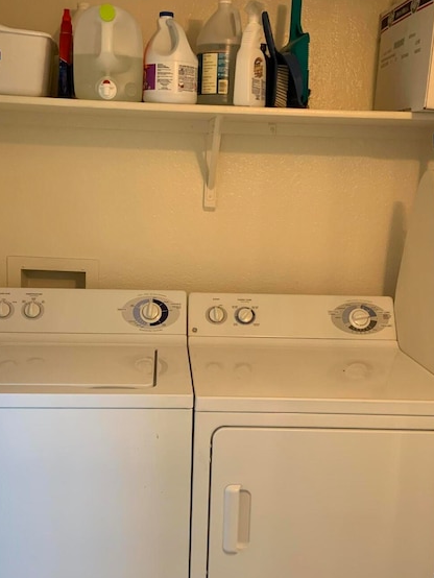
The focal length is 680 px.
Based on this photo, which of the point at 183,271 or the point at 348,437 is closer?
the point at 348,437

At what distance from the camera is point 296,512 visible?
1675 millimetres

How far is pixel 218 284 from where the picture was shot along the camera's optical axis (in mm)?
2312

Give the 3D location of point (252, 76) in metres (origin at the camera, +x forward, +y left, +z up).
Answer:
(1.90, -0.10, 0.58)

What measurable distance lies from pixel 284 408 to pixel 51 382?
570mm

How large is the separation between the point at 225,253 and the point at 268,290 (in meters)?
0.19

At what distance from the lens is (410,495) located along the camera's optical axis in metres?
1.69

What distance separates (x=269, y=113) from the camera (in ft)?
6.21

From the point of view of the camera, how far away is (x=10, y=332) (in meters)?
2.04

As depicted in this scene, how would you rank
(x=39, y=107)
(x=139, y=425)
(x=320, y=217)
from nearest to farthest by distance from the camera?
1. (x=139, y=425)
2. (x=39, y=107)
3. (x=320, y=217)

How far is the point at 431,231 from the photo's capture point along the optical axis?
6.48 ft

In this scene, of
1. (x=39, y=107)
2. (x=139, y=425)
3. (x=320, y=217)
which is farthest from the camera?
(x=320, y=217)

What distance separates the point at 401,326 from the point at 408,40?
834 millimetres

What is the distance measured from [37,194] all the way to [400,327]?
1233 mm

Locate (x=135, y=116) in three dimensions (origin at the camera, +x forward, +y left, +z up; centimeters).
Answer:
(212, 25, 53)

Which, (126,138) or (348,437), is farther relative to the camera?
(126,138)

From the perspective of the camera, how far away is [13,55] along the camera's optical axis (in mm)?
1864

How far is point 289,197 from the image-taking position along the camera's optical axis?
2.29 metres

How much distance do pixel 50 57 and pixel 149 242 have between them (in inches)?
25.6

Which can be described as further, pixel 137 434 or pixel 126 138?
pixel 126 138

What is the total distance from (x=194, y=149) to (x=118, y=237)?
0.38 metres

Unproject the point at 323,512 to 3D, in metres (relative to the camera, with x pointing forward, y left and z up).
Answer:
(1.68, -0.26, -0.55)

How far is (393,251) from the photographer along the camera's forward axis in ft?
7.66
